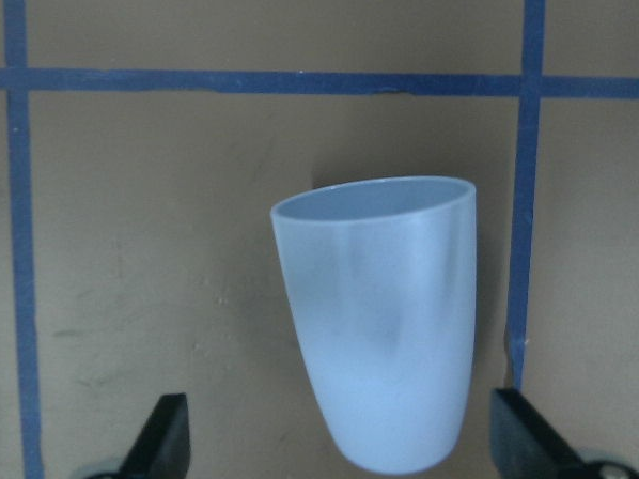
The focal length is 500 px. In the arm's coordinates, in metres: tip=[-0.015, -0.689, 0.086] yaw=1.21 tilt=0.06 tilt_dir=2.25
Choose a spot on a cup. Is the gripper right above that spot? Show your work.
Cup: pixel (383, 329)
Where the gripper would land: (330, 377)
Error right in the image ≈ 0.017 m
Error up in the image ≈ 0.020 m
Image right, in the arm's axes = (cos(yaw), sin(yaw)) = (cos(1.21), sin(1.21)) = (0.353, 0.936)
Image up, in the arm's axes = (-sin(yaw), cos(yaw)) = (-0.936, 0.353)
Move = error right × image right + error up × image up = 0.017 × (0.353, 0.936) + 0.020 × (-0.936, 0.353) = (-0.013, 0.023) m
Target = tip + move = (-0.015, -0.689) + (-0.013, 0.023) = (-0.028, -0.666) m
Distance to move = √((-0.013)² + 0.023²) = 0.026 m
Lined up (within 0.02 m)? 0.026 ≥ 0.02, so no
